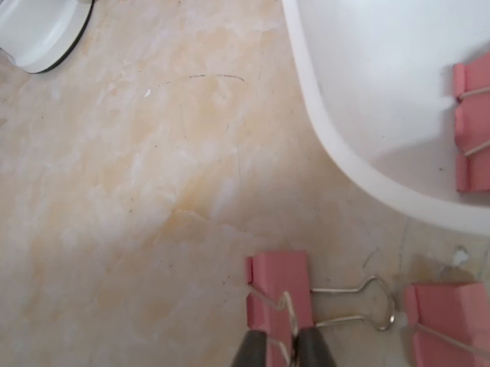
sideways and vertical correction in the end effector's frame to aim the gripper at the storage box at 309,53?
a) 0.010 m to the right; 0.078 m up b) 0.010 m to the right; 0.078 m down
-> a
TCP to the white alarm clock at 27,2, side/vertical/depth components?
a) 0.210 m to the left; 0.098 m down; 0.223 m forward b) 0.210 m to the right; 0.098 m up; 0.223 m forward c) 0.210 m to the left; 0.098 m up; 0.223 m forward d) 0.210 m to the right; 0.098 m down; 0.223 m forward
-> c
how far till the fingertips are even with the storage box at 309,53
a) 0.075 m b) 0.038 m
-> b
